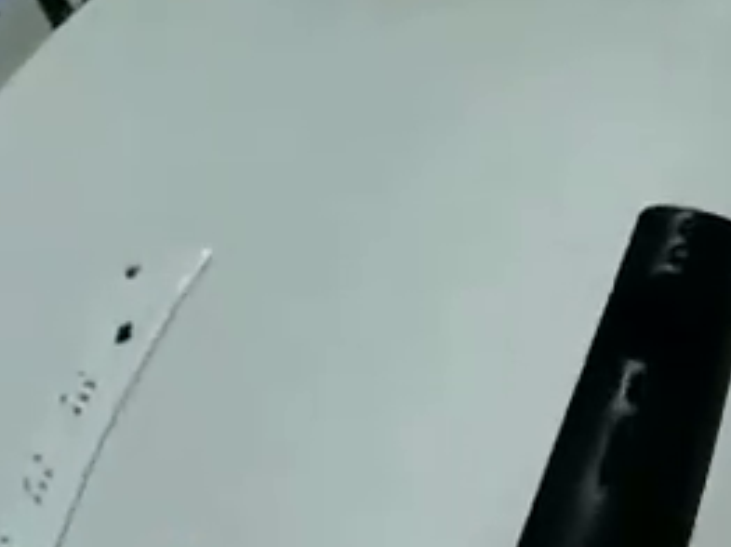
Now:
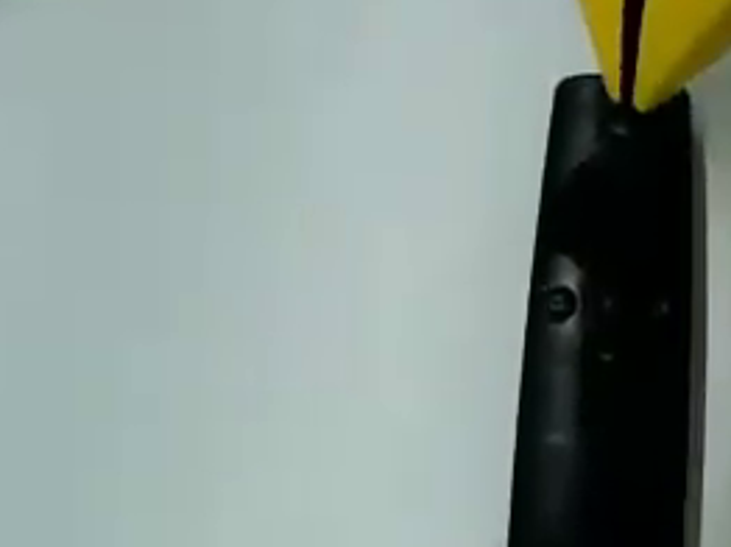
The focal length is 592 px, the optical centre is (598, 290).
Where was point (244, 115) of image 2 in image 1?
out of view
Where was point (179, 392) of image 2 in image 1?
out of view
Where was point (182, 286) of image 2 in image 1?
out of view
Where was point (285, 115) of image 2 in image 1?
out of view
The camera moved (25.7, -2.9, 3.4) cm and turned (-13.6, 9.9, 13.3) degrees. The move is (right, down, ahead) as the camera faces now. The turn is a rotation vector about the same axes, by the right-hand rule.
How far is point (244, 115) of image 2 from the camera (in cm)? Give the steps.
Match in image 1: out of view, so can't triangulate
Depth: about 16.7 cm
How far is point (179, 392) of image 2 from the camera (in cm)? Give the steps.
Match in image 1: out of view, so can't triangulate
Depth: about 13.8 cm
